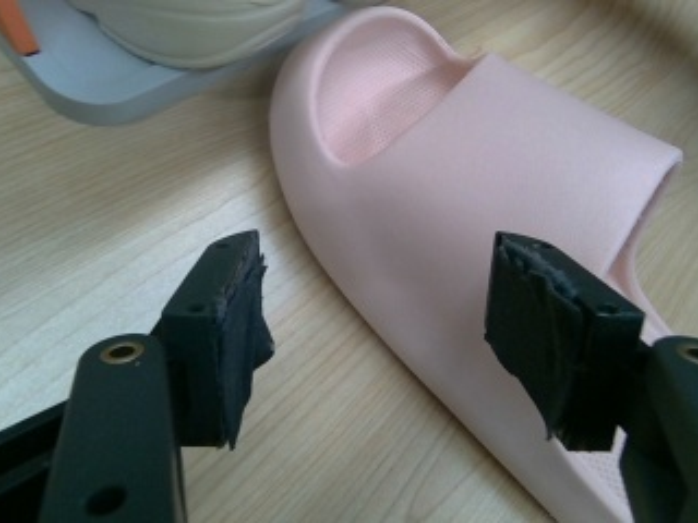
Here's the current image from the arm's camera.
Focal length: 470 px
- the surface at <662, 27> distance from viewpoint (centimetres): 36.5
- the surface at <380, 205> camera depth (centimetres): 15.2
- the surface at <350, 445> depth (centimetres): 15.8
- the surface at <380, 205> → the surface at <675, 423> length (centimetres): 10.3
